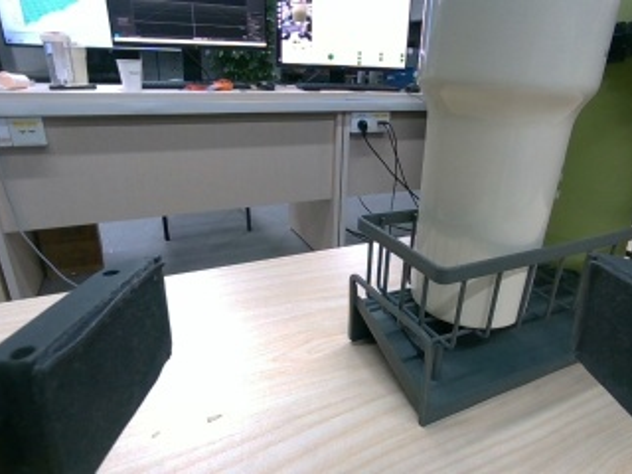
What's the distance from my viewpoint to point (435, 194)?
(A) 85.7 cm (B) 46.5 cm (C) 25.3 cm
Answer: (C)
At what distance from the camera does point (358, 299) appear?
(A) 19.5 cm (B) 49.7 cm (C) 31.1 cm (D) 12.2 cm
Answer: (C)
Tell me which of point (516, 72) and point (575, 395) sits nearer to the lens.
(A) point (516, 72) (B) point (575, 395)
Answer: (A)
Which lies at a shorter distance from the camera: point (318, 443) or point (386, 26)?
(A) point (386, 26) (B) point (318, 443)
Answer: (B)
How far is point (520, 413) from me, looking through this camera?
(A) 26.1 cm (B) 7.5 cm (C) 13.9 cm (D) 4.0 cm
Answer: (A)
What's the length of the vector from point (516, 72) to point (520, 413)?
(A) 20.2 cm (B) 28.8 cm
Answer: (A)
